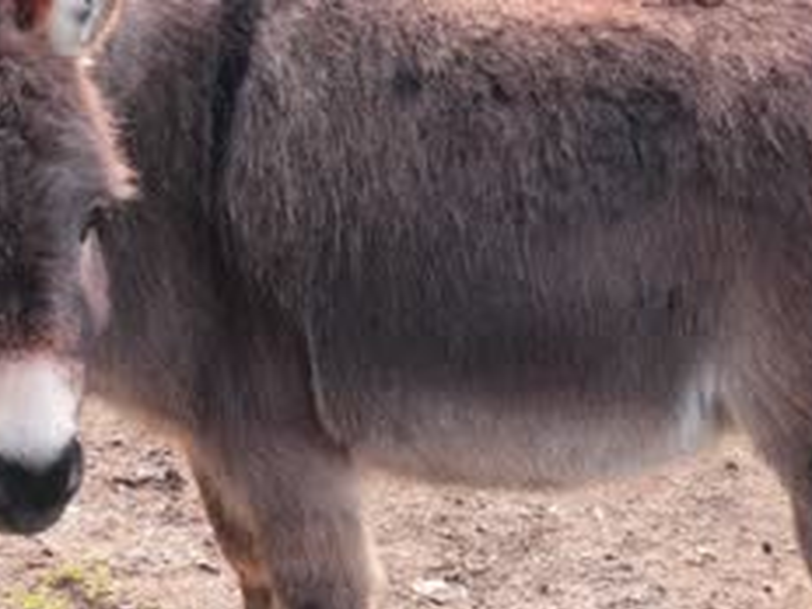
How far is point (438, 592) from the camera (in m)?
10.47
